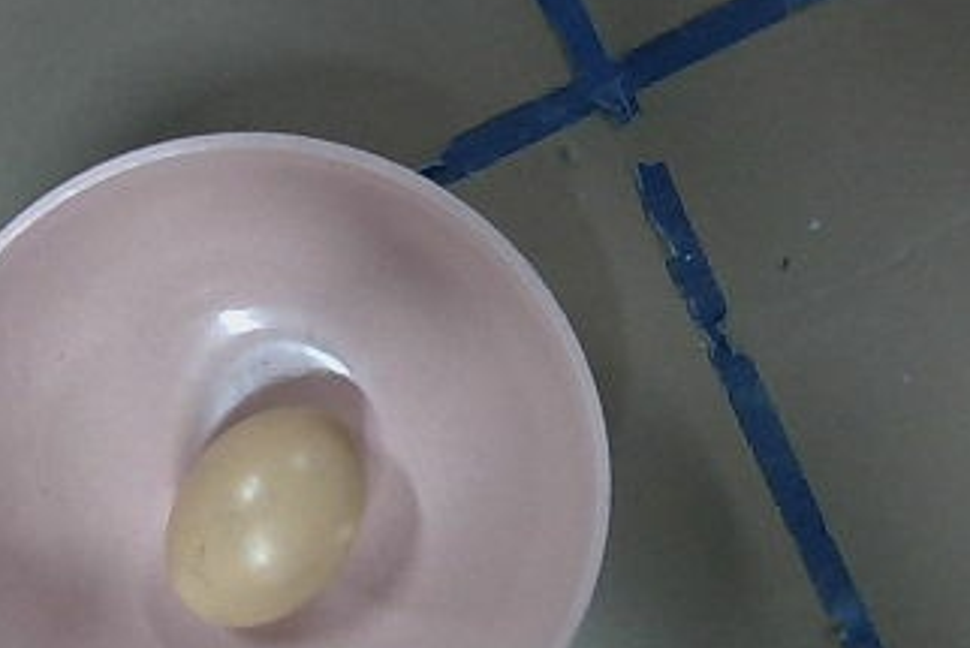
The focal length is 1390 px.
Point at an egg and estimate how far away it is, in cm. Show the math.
Location: (263, 516)
Edges: (229, 624), (301, 407)
Apparent size = √((301 - 229)² + (624 - 407)²) = 229 px
Physical size ≈ 5.5 cm
Depth = focal length × physical size / apparent size = 1390 × 5.5 / 229 = 33.4 cm
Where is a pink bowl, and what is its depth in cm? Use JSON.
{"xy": [197, 281], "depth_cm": 33.8}
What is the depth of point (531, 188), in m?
0.349
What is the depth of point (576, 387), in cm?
29.2
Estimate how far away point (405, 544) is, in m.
0.357
